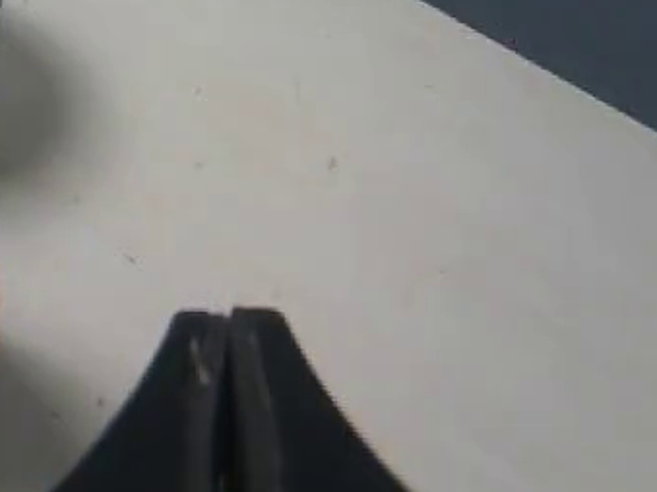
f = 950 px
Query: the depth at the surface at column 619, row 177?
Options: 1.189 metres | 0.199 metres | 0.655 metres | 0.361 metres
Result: 0.655 metres
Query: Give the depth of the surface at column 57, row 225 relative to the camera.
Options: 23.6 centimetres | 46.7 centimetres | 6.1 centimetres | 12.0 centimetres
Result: 46.7 centimetres
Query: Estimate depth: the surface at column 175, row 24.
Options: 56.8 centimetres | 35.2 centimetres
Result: 56.8 centimetres
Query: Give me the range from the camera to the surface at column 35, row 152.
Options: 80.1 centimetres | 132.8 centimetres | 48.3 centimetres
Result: 48.3 centimetres
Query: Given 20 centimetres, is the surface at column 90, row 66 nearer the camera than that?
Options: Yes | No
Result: No
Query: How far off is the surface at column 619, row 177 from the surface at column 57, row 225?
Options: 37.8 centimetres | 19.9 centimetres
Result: 37.8 centimetres
